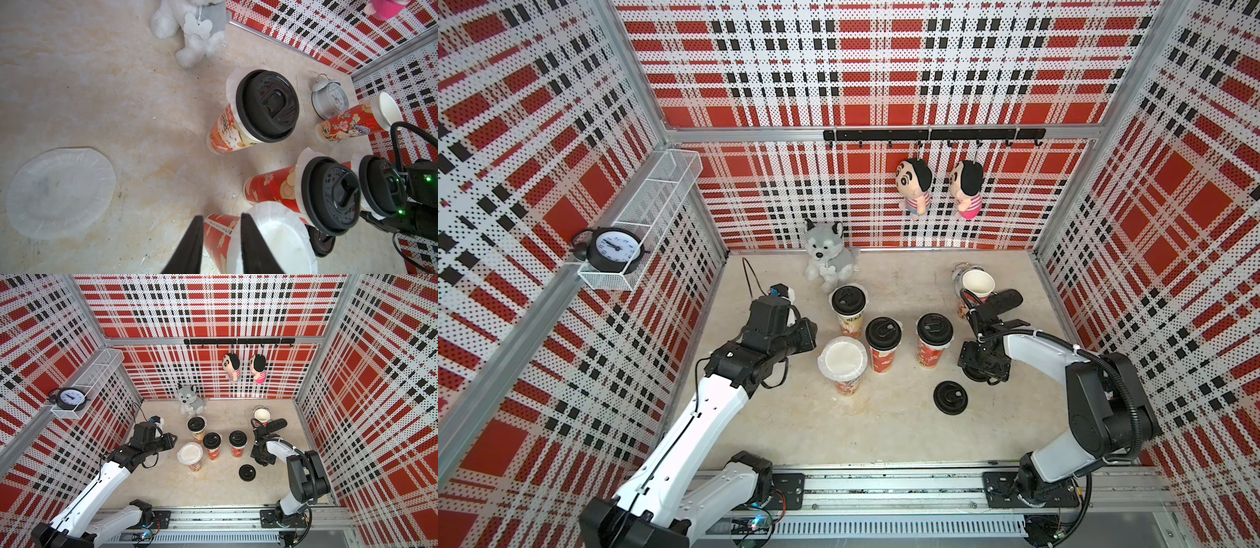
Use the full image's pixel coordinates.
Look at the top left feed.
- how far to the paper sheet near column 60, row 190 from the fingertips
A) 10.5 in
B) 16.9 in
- A) 10.5 in
